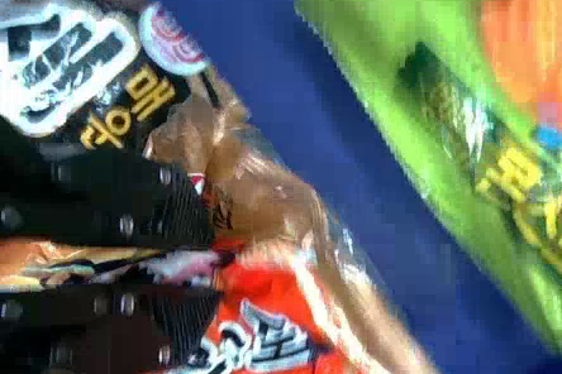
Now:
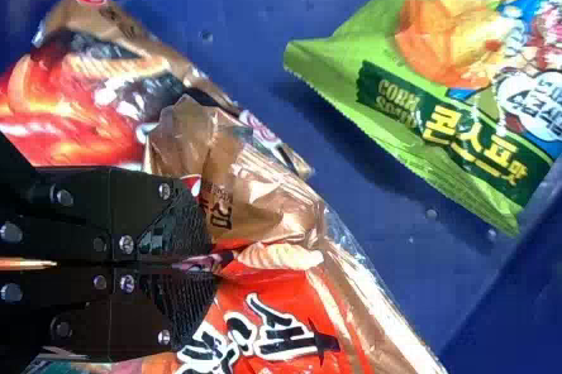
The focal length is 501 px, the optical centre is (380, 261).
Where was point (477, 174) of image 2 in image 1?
[537, 266]
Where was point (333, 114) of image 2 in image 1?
[351, 99]
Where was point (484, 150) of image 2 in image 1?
[559, 237]
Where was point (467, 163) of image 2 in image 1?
[528, 248]
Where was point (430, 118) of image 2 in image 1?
[496, 164]
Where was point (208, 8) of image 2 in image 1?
out of view
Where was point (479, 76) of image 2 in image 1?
out of view
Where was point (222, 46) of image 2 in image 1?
out of view
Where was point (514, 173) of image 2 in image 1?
out of view
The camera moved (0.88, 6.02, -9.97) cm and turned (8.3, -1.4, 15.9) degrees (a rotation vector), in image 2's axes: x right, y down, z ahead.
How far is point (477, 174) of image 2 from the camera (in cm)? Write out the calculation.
Match in image 1: (537, 266)
Lens distortion: small
With the camera's turn undone = (537, 266) rotated by (-8.3, 1.4, -15.9) degrees = (557, 293)
Disparity in y = 293 - 174 = 119 px
Pixels from centre = 293 - 261 = 32 px
Depth = (focal length · move down - pixels from centre · move ahead) / disparity = (501 · 6.02 - 32 · (-9.97)) / 119 = (3016.02 - (-319.04)) / 119 = 3335.06 / 119 = 28.0 cm
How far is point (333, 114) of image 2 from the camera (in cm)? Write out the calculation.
Match in image 1: (351, 99)
Lens distortion: small
With the camera's turn undone = (351, 99) rotated by (-8.3, 1.4, -15.9) degrees = (332, 187)
Disparity in y = 187 - 114 = 73 px
Pixels from centre = 187 - 261 = -74 px
Depth = (focal length · move down - pixels from centre · move ahead) / disparity = (501 · 6.02 - (-74) · (-9.97)) / 73 = (3016.02 - 737.78) / 73 = 2278.24 / 73 = 31.2 cm
